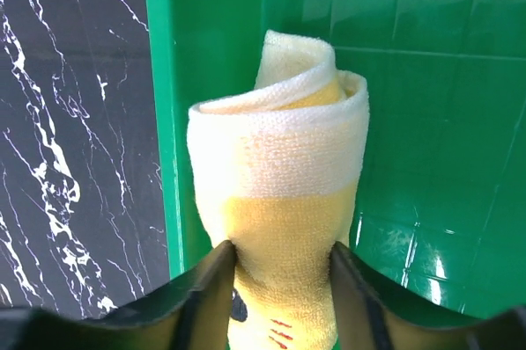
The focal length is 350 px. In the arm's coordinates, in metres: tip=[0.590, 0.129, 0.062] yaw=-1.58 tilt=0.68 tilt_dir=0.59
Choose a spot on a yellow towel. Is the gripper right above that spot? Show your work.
Yellow towel: pixel (277, 149)
Going straight down, the gripper lands at: (281, 248)
Gap right in the image ≈ 0.009 m
Gap up in the image ≈ 0.046 m
Image right, in the arm's axes = (cos(yaw), sin(yaw)) = (cos(-1.58), sin(-1.58)) = (-0.009, -1.000)
Image up, in the arm's axes = (-sin(yaw), cos(yaw)) = (1.000, -0.009)
Move = gap right × image right + gap up × image up = 0.009 × (-0.009, -1.000) + 0.046 × (1.000, -0.009) = (0.046, -0.009) m
New position = tip + move = (0.590, 0.129) + (0.046, -0.009) = (0.636, 0.120) m
Length of the move = √(0.046² + (-0.009)²) = 0.047 m
Lined up (within 0.02 m)? 0.047 ≥ 0.02, so no
